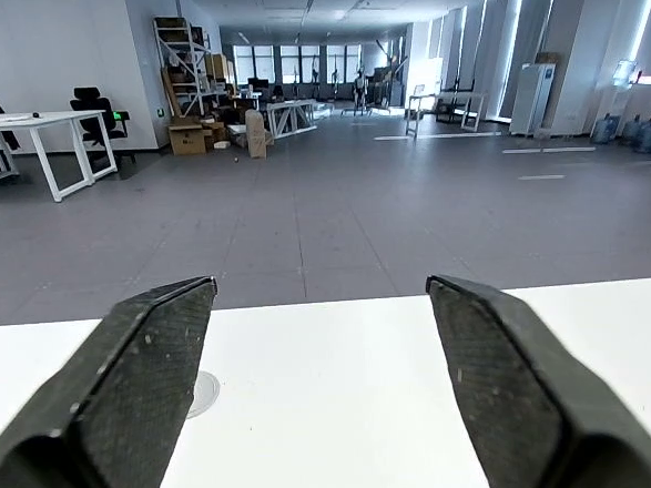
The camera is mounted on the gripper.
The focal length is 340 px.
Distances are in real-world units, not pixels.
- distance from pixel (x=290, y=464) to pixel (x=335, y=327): 0.172 metres
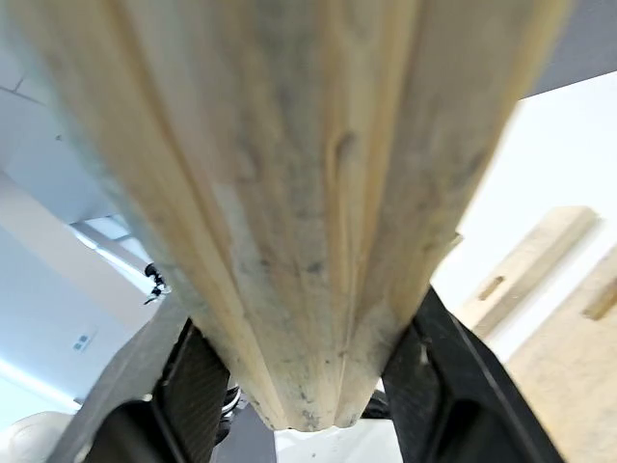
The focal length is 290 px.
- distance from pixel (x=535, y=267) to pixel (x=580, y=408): 0.141 metres
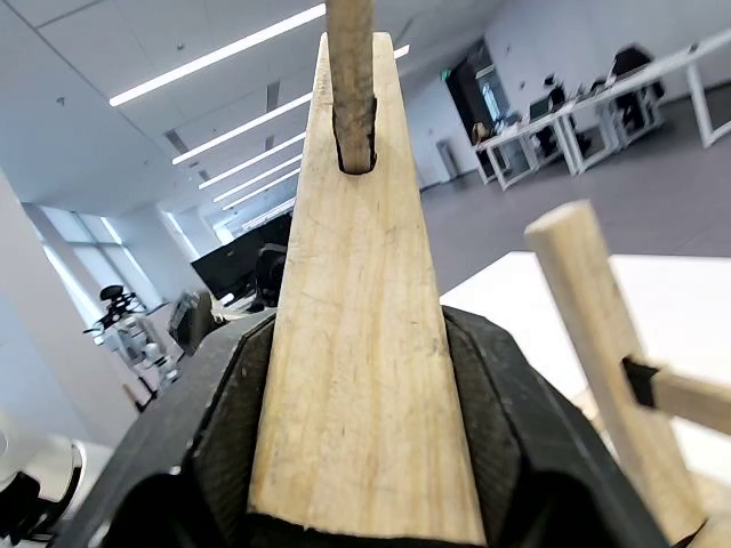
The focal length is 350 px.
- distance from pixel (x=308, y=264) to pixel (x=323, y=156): 0.044 metres
